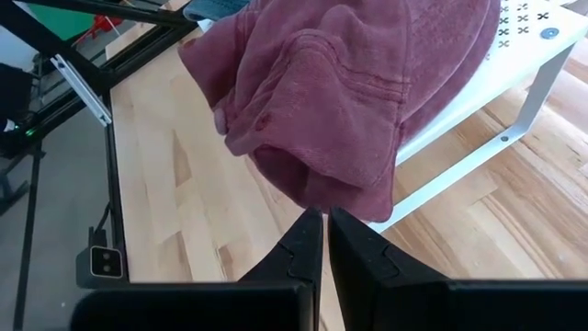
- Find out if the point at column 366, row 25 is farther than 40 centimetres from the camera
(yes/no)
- no
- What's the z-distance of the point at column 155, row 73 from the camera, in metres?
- about 0.608 metres
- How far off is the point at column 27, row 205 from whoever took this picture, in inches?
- about 79.2 inches
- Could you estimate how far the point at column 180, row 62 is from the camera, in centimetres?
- about 59.3 centimetres
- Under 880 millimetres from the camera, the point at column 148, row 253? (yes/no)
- yes
